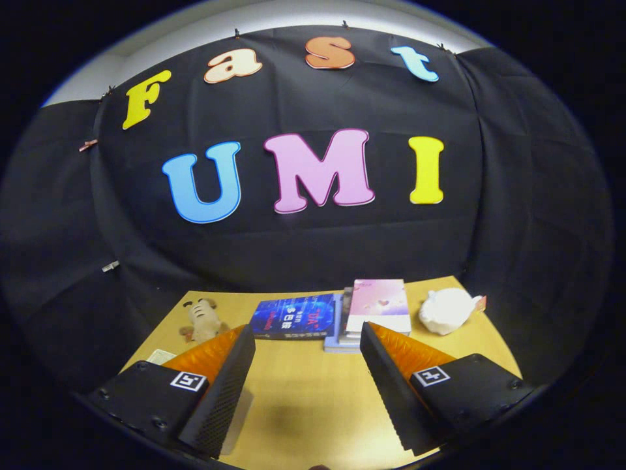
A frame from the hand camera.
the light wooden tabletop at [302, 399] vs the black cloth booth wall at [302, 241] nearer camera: the light wooden tabletop
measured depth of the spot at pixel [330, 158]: 0.70m
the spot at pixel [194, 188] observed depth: 0.74m
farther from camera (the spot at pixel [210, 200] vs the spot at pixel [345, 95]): the spot at pixel [210, 200]
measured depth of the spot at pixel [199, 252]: 0.84m
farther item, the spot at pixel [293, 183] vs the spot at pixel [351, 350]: the spot at pixel [293, 183]
